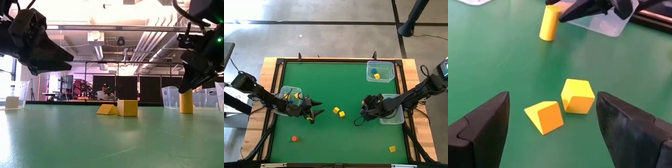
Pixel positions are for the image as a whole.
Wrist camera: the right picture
> Say the move that gets the fingers lined up with the yellow wedge at 545,116.
left by 0.2 centimeters, then down by 7.0 centimeters
> How far must I push the gripper forward so the fingertips line up with the yellow wedge at 545,116?
approx. 9.2 centimeters
